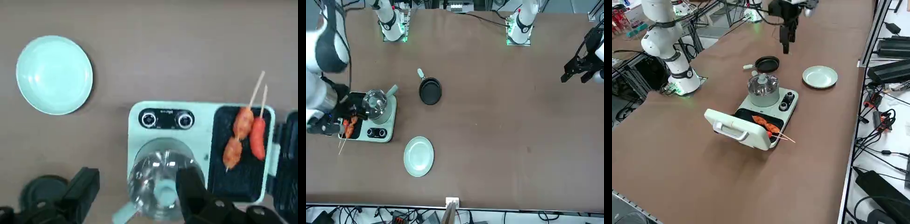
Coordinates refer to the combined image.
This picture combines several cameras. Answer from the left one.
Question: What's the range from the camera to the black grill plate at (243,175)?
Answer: 45 cm.

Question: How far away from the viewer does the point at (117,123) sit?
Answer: 49 cm.

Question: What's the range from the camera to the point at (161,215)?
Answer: 35 cm.

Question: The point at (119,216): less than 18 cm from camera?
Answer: Nope.

